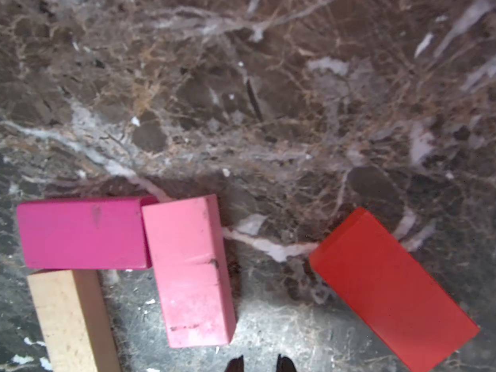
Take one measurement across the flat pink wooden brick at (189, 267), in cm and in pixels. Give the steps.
Actual size ≈ 6.0 cm
Opposite edges: (178, 200), (202, 346)
Size in the image = √((202 - 178)² + (346 - 200)²) = 148 px
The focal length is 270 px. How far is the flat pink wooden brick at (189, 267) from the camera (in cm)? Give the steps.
Depth = focal length · actual size / size in the image = 270 · 6.0 / 148 = 10.9 cm
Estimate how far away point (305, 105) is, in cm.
11.0
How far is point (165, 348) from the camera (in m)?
0.137
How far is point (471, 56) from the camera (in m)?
0.100
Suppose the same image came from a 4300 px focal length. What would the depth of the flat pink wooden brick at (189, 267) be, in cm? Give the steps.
Depth = focal length · actual size / size in the image = 4300 · 6.0 / 148 = 174.3 cm
